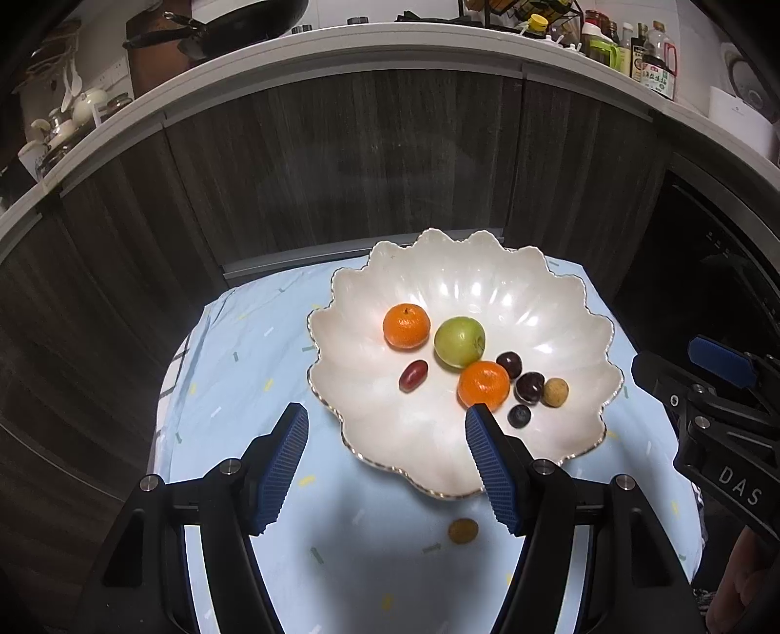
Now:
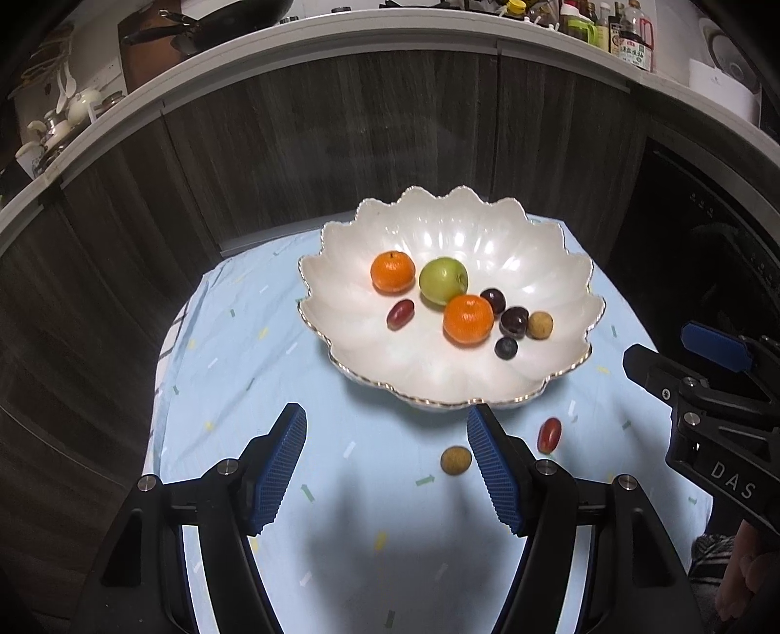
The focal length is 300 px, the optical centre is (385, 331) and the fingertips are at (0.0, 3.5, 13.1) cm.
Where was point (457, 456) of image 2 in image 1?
[464, 529]
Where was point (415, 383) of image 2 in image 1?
[427, 454]
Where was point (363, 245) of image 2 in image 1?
[376, 293]
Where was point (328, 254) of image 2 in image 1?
[338, 306]
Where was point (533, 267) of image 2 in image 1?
[551, 324]
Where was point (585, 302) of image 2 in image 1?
[603, 373]
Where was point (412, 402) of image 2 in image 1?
[425, 492]
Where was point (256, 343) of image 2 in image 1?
[261, 395]
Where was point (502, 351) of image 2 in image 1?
[515, 420]
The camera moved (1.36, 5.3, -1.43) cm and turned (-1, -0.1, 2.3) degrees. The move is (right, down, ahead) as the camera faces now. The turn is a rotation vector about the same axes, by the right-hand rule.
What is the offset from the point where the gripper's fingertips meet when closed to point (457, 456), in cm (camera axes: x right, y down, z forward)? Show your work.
Match in image 1: (464, 529)
Lens distortion: too large to triangulate
Depth by eye ≈ 20.1 cm
Right of the camera ≈ 5.3 cm
Down from the camera ≈ 9.1 cm
From the fingertips = (right, down, depth) − fingertips = (5.3, 9.1, 20.1) − (0.0, 3.5, 13.1) = (5.3, 5.6, 7.0) cm
Between the fingers? no
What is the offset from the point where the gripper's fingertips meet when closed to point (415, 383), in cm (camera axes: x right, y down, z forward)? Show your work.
Match in image 1: (427, 454)
Lens distortion: too large to triangulate
Depth by eye ≈ 24.6 cm
Right of the camera = (x − centre x) × depth / focal length = (415 − 385) × 24.6 / 300 = 2.5 cm
Down from the camera = (y − centre y) × depth / focal length = (383 − 331) × 24.6 / 300 = 4.3 cm
From the fingertips = (right, down, depth) − fingertips = (2.5, 4.3, 24.6) − (0.0, 3.5, 13.1) = (2.5, 0.8, 11.5) cm
Between the fingers? no
